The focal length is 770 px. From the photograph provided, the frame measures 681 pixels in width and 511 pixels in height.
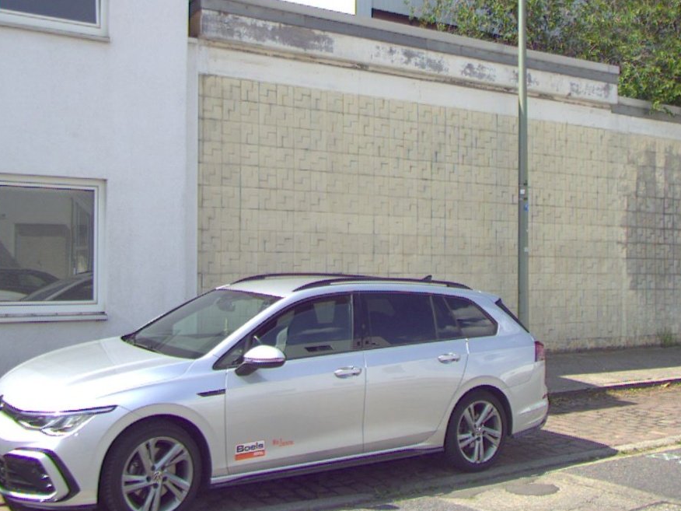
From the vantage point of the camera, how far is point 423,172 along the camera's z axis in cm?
1084

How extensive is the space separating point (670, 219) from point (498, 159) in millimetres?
4228

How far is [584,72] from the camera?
1261 cm

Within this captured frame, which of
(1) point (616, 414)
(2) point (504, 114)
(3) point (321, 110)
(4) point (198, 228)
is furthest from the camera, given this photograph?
(2) point (504, 114)

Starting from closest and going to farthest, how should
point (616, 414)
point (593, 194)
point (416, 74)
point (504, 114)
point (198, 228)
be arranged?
point (616, 414) → point (198, 228) → point (416, 74) → point (504, 114) → point (593, 194)

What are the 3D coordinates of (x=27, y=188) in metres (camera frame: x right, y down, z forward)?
(-3.19, -0.65, 7.57)

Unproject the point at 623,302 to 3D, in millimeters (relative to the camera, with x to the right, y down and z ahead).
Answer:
(4717, 763, 13280)

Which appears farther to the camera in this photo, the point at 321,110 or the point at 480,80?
the point at 480,80

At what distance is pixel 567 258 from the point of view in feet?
41.0

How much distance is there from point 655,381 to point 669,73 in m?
5.85

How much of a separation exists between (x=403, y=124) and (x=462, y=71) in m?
1.29

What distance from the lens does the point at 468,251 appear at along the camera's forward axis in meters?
11.3

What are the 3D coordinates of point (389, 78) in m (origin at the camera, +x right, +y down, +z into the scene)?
(0.66, -2.31, 10.49)

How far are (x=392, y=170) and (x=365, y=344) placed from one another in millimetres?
5293

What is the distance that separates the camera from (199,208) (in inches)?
350

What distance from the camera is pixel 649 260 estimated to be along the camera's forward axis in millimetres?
13699

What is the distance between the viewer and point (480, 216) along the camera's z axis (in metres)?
11.5

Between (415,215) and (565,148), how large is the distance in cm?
325

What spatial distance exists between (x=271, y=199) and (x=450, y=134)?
122 inches

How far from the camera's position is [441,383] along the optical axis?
5.82 m

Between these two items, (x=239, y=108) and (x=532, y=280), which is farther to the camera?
(x=532, y=280)

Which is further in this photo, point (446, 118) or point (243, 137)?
point (446, 118)

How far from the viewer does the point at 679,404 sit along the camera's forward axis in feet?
29.3
